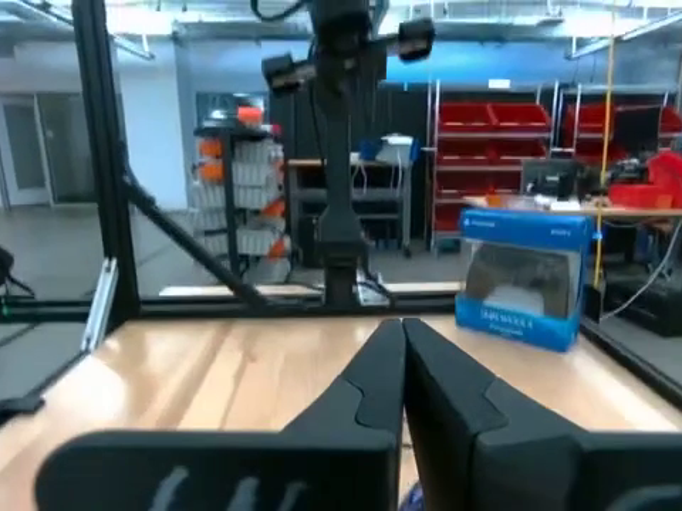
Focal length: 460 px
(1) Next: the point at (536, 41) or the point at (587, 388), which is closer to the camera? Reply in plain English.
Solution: The point at (587, 388), I think.
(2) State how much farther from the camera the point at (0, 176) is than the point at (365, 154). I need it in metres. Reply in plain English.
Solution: That's about 0.85 metres.
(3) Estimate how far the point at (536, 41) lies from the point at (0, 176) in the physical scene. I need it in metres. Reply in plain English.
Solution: I'd say 5.48 metres.
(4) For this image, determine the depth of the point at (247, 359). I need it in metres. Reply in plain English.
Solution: The point at (247, 359) sits about 0.62 metres away.
